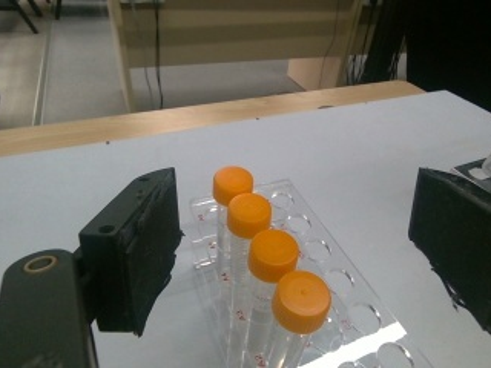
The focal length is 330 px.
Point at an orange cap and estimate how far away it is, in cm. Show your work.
Pixel: (303, 295)
Endpoints: (287, 329), (314, 274)
Size in pixels = sqrt((314 - 287)^2 + (329 - 274)^2) = 61 px
Physical size ≈ 2.2 cm
Distance from the camera = focal length * physical size / size in pixels = 330 * 2.2 / 61 = 11.9 cm
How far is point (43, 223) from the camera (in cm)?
29.2
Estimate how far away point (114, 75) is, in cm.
222.7
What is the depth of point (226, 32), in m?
1.530
